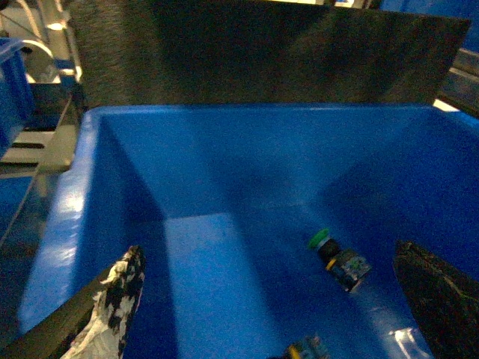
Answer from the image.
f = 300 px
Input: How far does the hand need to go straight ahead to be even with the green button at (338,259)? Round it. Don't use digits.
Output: twenty centimetres
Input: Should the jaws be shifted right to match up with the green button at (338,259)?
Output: yes
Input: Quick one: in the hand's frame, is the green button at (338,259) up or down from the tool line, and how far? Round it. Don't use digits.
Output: down by nineteen centimetres
